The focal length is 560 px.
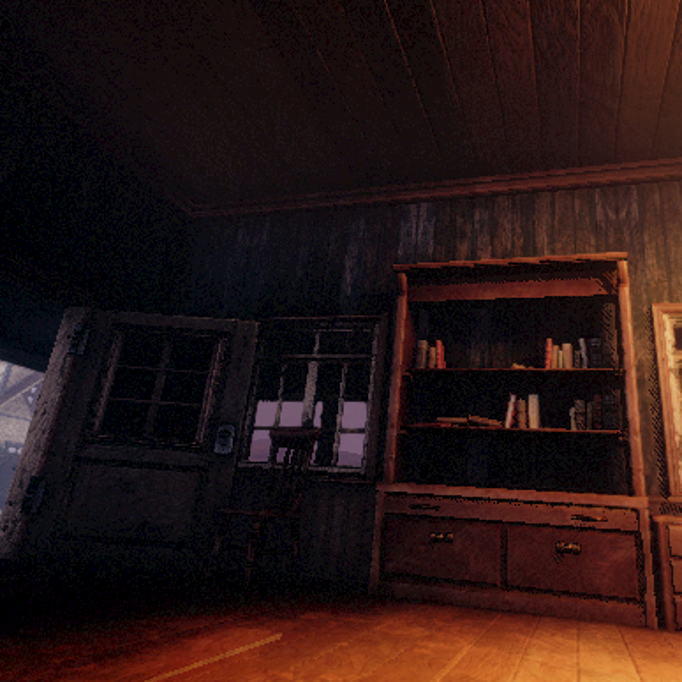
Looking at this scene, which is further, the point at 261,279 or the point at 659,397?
the point at 261,279

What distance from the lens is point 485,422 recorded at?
471 centimetres

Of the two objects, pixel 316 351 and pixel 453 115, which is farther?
pixel 316 351

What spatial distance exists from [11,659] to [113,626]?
0.65m

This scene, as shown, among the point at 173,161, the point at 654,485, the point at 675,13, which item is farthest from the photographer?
the point at 173,161

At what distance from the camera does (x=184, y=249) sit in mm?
7008

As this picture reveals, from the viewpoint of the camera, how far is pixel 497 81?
173 inches

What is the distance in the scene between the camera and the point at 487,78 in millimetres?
4381

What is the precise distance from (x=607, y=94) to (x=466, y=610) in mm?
4106

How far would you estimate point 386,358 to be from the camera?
5568mm

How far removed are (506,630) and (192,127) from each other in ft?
16.4

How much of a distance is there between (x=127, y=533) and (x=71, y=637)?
2717 mm

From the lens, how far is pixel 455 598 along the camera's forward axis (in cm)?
413

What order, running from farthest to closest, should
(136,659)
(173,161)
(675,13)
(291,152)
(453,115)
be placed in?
(173,161), (291,152), (453,115), (675,13), (136,659)

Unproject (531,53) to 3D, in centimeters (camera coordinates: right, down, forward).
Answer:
(147, -222, 407)

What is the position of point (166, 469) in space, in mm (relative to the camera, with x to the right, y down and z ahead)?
(-1470, 1085, 5145)

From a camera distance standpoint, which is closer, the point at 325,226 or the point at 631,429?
the point at 631,429

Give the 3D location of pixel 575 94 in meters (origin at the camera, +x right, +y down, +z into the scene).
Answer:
(1.97, -2.07, 4.40)

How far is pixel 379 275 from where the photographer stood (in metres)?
5.89

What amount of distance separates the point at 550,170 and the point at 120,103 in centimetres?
420

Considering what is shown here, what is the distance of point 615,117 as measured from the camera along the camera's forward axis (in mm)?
4581

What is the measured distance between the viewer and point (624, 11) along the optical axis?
11.8 ft

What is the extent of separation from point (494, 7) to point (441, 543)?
391cm
